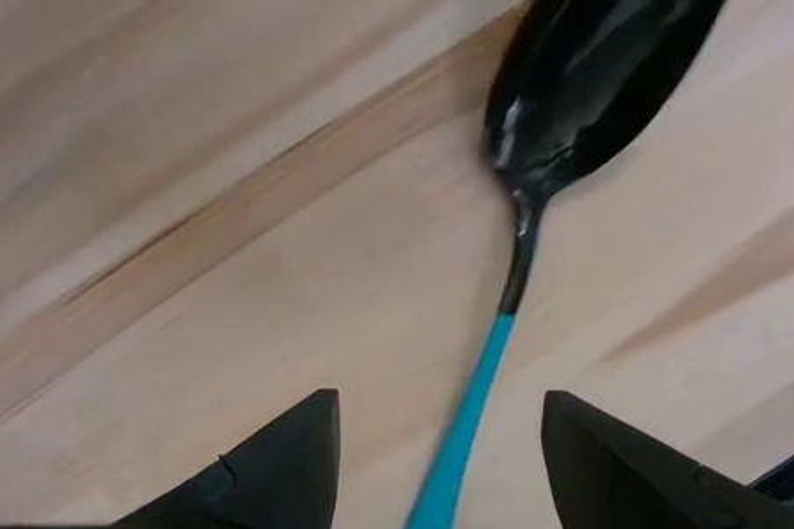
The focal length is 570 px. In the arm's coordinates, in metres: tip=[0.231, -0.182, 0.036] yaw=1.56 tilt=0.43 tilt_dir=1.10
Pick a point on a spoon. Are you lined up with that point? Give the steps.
Spoon: pixel (601, 53)
Going straight down, the gripper lands at: (375, 320)
Gap right in the image ≈ 0.046 m
Gap up in the image ≈ 0.061 m
Image right, in the arm's axes = (cos(yaw), sin(yaw)) = (cos(1.56), sin(1.56)) = (0.011, 1.000)
Image up, in the arm's axes = (-sin(yaw), cos(yaw)) = (-1.000, 0.011)
Move = gap right × image right + gap up × image up = 0.046 × (0.011, 1.000) + 0.061 × (-1.000, 0.011) = (-0.060, 0.047) m
Goal = tip + move = (0.231, -0.182) + (-0.060, 0.047) = (0.171, -0.135) m
Length of the move = √((-0.060)² + 0.047²) = 0.076 m
Lined up (within 0.02 m)? 0.076 ≥ 0.02, so no
